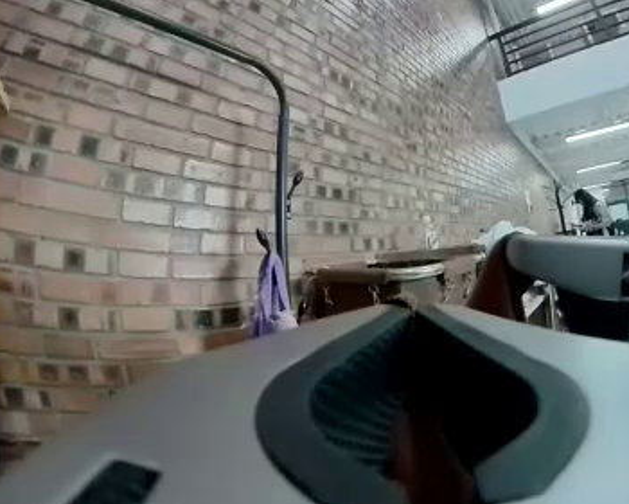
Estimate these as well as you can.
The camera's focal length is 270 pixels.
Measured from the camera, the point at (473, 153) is 173.5 cm away.
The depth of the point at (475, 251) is 70.7 cm.
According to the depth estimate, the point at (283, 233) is 60.4 cm from the camera.
